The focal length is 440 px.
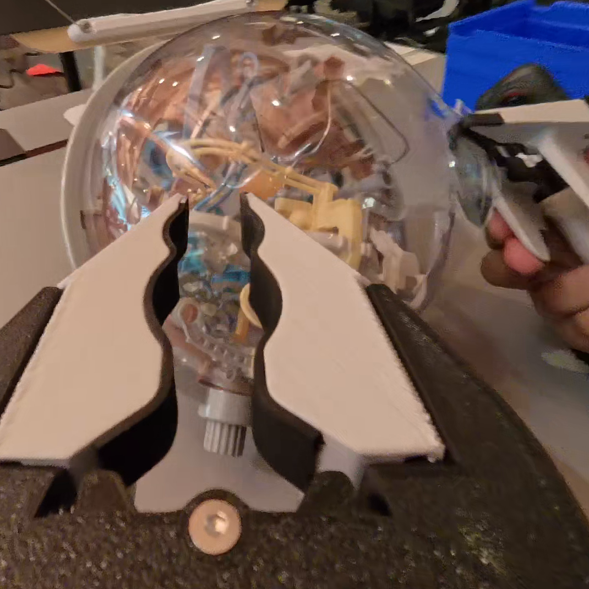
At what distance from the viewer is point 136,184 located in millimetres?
163

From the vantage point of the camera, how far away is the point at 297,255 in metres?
0.106

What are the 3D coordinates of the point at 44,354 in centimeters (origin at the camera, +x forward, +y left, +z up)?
(7.4, 4.5, -1.1)

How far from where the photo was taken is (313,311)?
9.2cm

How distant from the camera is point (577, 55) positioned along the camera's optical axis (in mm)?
479

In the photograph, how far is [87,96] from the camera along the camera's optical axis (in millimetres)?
606

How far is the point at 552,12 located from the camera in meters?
0.643

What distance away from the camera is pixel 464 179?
0.210 m

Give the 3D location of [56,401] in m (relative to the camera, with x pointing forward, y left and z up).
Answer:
(0.067, 0.038, -0.017)

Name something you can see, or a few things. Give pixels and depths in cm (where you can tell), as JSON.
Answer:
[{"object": "small grey ribbed knob", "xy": [224, 427], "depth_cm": 19.1}, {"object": "white ring", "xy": [74, 173]}, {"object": "clear plastic sphere", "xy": [262, 150]}, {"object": "white stand", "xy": [164, 21], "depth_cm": 42.1}]

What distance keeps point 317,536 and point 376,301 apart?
1.98 inches

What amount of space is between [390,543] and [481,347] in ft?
0.957

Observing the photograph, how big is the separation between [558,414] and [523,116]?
0.600ft

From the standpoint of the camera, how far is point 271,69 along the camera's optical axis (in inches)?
6.74

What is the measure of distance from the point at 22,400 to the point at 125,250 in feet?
0.143
